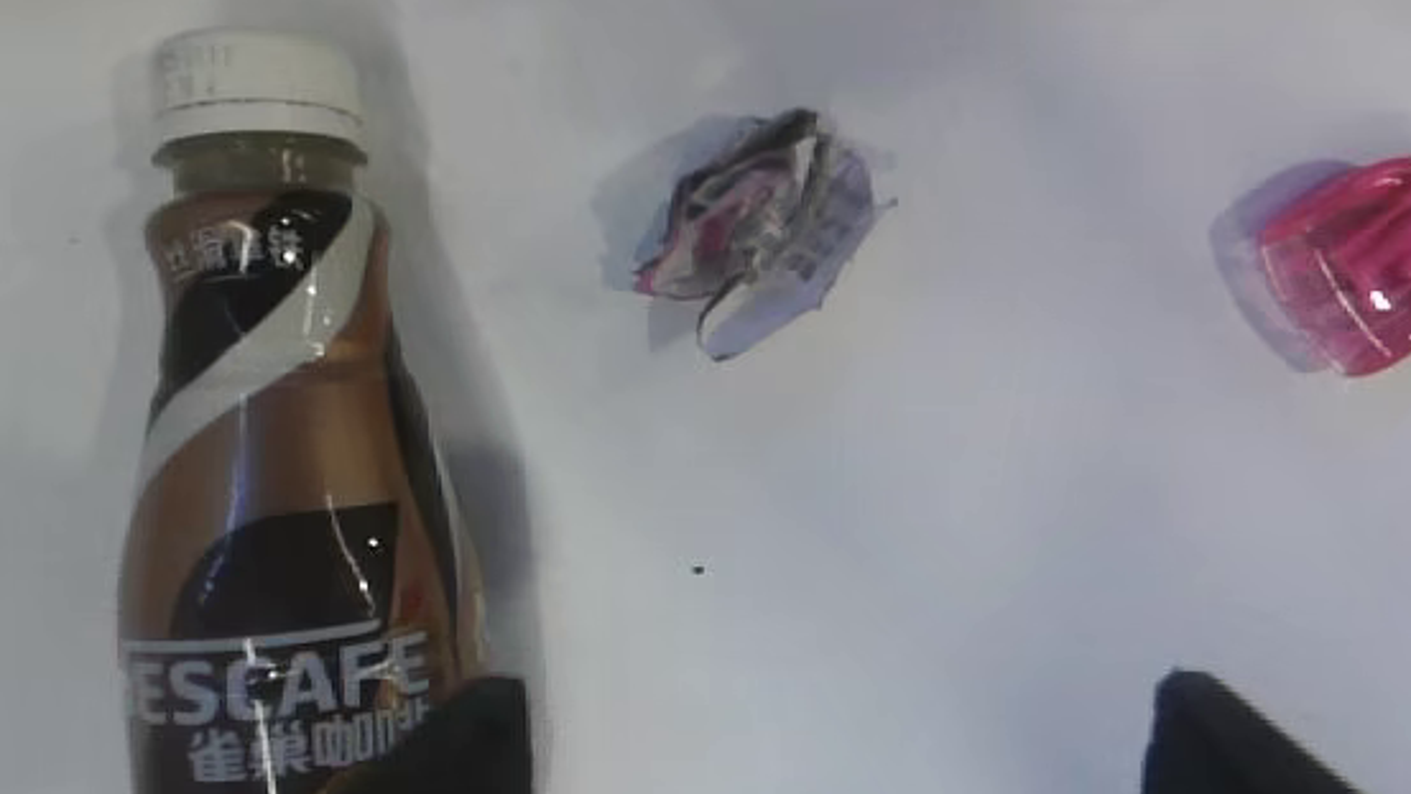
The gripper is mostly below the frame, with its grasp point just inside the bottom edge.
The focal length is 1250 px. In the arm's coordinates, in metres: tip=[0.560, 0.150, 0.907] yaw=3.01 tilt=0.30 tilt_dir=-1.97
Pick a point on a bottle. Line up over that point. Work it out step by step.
Bottle: at (297, 578)
Going straight down, the gripper lands at: (777, 537)
Offset right in the image ~ -0.077 m
Offset up in the image ~ 0.003 m
Image right, in the arm's axes = (cos(yaw), sin(yaw)) = (cos(3.01), sin(3.01)) = (-0.991, 0.131)
Image up, in the arm's axes = (-sin(yaw), cos(yaw)) = (-0.131, -0.991)
Move = offset right * image right + offset up * image up = -0.077 * (-0.991, 0.131) + 0.003 * (-0.131, -0.991) = (0.076, -0.013) m
New position = tip + move = (0.560, 0.150) + (0.076, -0.013) = (0.636, 0.137) m
Distance to move = sqrt(0.076**2 + (-0.013)**2) = 0.077 m
Lined up already (within 0.02 m)? 0.077 >= 0.02, so no
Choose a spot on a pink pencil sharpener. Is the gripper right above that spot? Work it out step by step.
Pink pencil sharpener: at (1381, 256)
Going straight down, the gripper lands at: (777, 537)
Offset right in the image ~ 0.117 m
Offset up in the image ~ 0.057 m
Image right, in the arm's axes = (cos(yaw), sin(yaw)) = (cos(3.01), sin(3.01)) = (-0.991, 0.131)
Image up, in the arm's axes = (-sin(yaw), cos(yaw)) = (-0.131, -0.991)
Move = offset right * image right + offset up * image up = 0.117 * (-0.991, 0.131) + 0.057 * (-0.131, -0.991) = (-0.123, -0.041) m
New position = tip + move = (0.560, 0.150) + (-0.123, -0.041) = (0.437, 0.109) m
Distance to move = sqrt((-0.123)**2 + (-0.041)**2) = 0.130 m
Lined up (within 0.02 m)? 0.130 >= 0.02, so no
